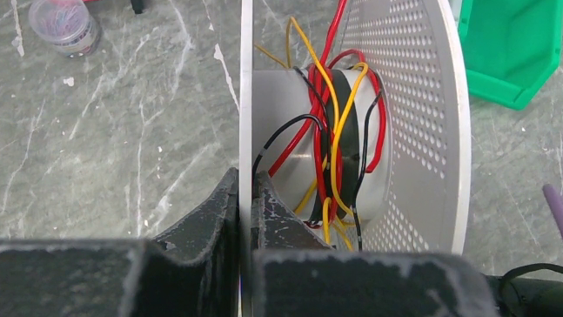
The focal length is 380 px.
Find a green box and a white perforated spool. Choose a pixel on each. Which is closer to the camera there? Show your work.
Green box: pixel (512, 16), depth ≈ 51.3 cm
White perforated spool: pixel (398, 18), depth ≈ 15.3 cm
Comparison: 15.3 < 51.3
Closer to the camera: white perforated spool
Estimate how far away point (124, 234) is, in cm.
40.6
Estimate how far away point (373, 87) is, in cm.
16.4
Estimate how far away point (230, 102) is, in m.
0.452
